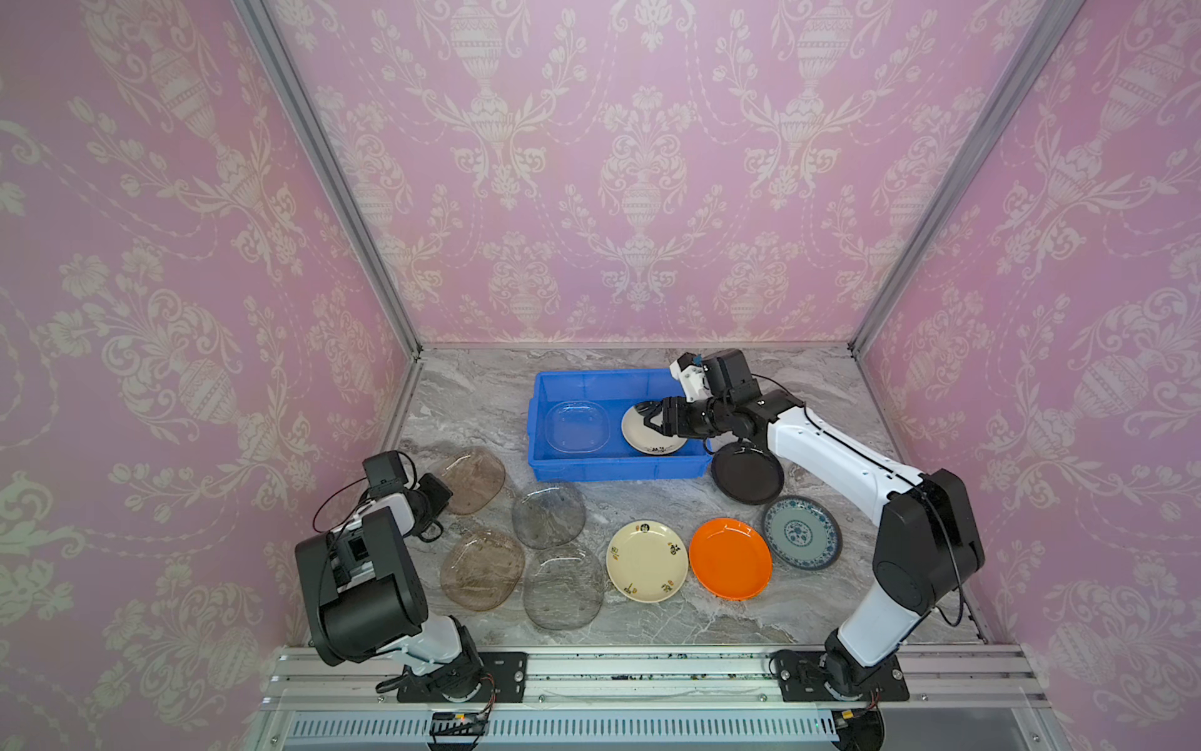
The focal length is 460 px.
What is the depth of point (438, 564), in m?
0.88
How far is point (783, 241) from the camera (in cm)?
103.4
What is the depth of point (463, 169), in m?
0.91
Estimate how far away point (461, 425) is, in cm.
108.3
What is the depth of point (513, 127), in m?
0.85
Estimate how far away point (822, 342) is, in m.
1.27
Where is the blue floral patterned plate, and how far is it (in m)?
(801, 532), 0.907 m
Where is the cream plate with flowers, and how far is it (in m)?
(647, 561), 0.866 m
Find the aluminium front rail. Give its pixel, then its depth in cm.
(682, 694), 74.0 cm
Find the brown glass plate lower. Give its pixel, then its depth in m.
(480, 570), 0.870 m
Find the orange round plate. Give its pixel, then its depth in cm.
(730, 560), 86.2 cm
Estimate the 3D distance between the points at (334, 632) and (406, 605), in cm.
6.4
